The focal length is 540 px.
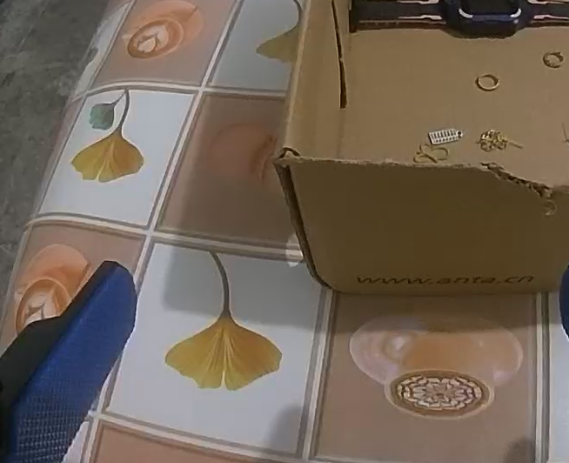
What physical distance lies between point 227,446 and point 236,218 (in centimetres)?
11.8

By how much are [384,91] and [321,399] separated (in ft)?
0.580

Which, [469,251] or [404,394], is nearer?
[469,251]

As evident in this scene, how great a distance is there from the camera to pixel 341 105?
28.4cm

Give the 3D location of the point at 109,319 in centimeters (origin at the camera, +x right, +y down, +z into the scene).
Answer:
(-3.6, 1.9, 10.5)

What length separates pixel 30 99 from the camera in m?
1.036

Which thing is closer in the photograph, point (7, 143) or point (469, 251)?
point (469, 251)

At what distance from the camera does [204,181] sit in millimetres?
296

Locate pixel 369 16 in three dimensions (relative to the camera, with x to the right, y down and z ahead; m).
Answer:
(0.053, -0.137, 0.319)

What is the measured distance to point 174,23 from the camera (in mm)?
361

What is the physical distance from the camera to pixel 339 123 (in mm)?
269

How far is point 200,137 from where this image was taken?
0.310 meters

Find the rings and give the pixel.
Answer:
(487, 81)

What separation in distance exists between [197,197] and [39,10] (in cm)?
117.8

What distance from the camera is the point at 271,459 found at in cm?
22.3

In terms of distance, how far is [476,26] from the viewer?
0.299m

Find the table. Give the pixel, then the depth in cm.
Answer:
(207,140), 30.8 cm

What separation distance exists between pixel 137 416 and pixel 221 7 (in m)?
0.278

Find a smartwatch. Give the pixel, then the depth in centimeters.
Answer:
(481, 7), 29.8 centimeters

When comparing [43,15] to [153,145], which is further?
[43,15]
